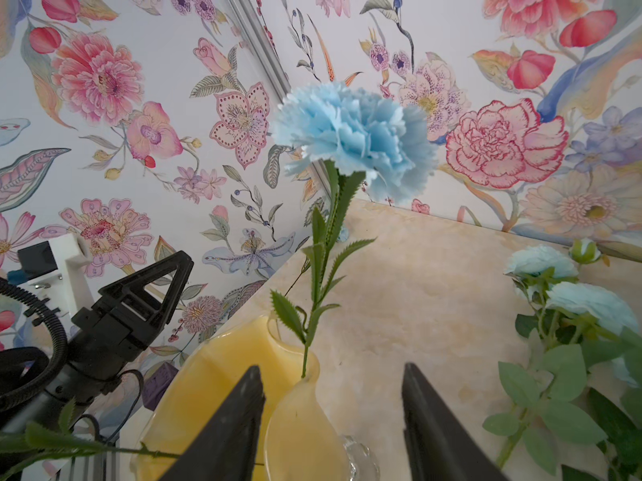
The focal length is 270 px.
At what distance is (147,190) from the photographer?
545 millimetres

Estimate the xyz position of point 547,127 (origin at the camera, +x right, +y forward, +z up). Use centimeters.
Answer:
(27.5, 31.1, 12.8)

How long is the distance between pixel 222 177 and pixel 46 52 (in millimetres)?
312

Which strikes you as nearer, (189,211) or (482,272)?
(482,272)

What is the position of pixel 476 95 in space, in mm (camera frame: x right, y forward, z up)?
(208, 342, 180)

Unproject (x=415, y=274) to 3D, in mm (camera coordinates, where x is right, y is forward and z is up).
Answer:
(171, 480, -57)

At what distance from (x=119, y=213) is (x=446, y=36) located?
61.2cm

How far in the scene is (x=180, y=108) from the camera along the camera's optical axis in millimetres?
541

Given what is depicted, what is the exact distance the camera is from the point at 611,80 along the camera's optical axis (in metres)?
0.247

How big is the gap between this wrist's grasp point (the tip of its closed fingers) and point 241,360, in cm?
18.2

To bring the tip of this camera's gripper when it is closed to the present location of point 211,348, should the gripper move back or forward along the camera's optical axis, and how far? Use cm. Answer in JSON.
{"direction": "forward", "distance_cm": 15.4}

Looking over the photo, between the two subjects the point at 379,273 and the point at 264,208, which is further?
the point at 264,208

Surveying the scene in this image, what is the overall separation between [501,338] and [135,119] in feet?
2.253

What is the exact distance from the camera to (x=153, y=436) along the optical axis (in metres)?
0.211

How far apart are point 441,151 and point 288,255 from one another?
0.468 m

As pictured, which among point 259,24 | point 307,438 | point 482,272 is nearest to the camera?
point 307,438

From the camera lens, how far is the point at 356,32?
0.409m

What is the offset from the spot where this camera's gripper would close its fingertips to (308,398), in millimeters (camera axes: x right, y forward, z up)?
(-12, 90, -53)

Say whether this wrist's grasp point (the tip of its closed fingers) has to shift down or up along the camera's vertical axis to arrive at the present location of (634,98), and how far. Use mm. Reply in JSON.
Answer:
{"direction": "up", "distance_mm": 176}

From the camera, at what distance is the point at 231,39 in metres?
0.562

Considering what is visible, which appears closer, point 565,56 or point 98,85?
point 565,56

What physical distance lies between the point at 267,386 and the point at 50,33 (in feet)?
1.933

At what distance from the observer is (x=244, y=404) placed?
81 millimetres

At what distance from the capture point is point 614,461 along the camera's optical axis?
23.1cm

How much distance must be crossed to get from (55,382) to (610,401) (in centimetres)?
52.6

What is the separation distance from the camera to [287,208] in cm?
72.1

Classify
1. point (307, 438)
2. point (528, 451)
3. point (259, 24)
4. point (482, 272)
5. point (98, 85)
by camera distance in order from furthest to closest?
point (259, 24), point (98, 85), point (482, 272), point (528, 451), point (307, 438)
